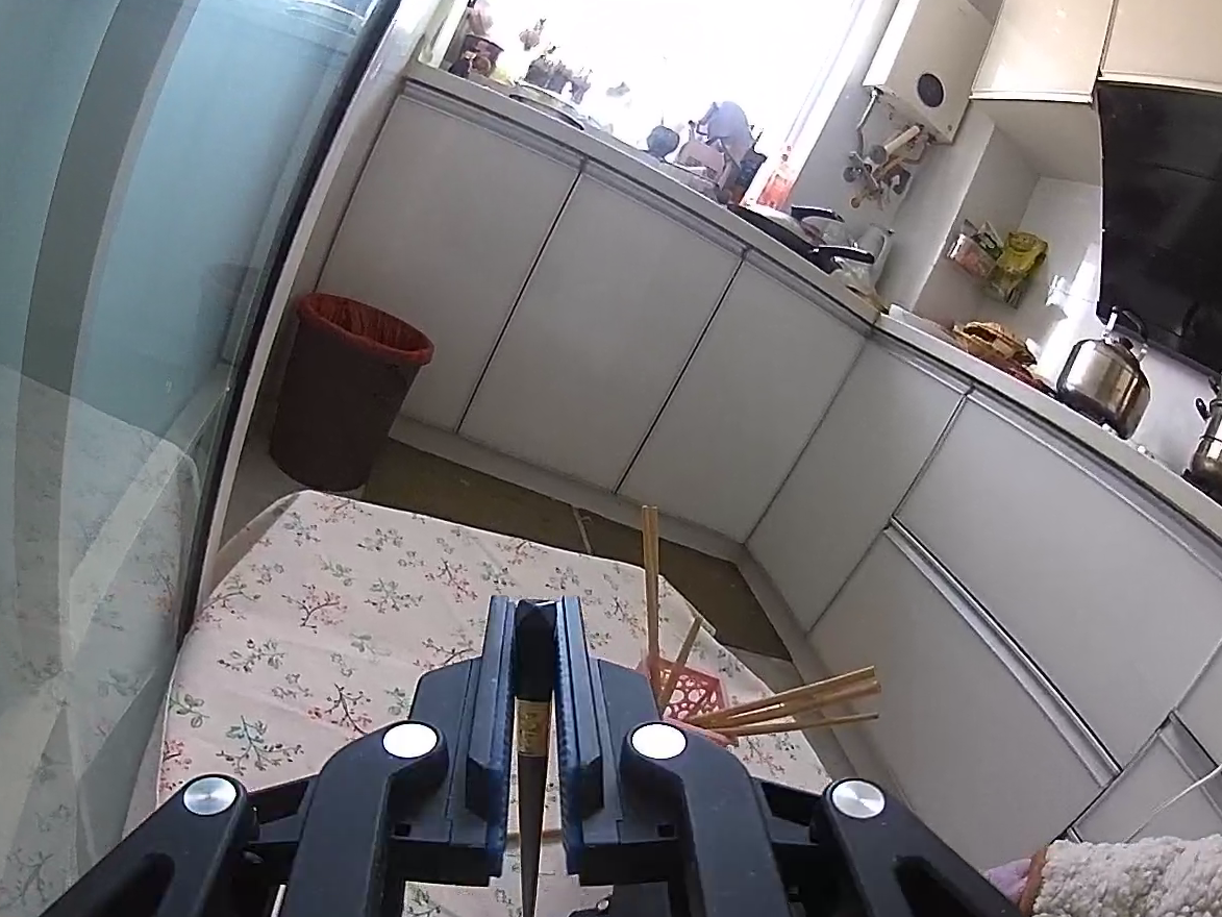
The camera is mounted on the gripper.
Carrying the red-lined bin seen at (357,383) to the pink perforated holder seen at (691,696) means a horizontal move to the right in the frame.
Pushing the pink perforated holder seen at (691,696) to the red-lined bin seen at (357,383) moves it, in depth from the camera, farther
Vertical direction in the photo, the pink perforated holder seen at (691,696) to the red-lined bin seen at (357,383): up.
